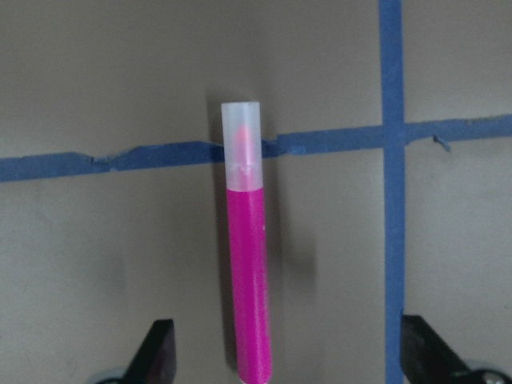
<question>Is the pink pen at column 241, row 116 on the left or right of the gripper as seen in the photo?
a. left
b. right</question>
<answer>a</answer>
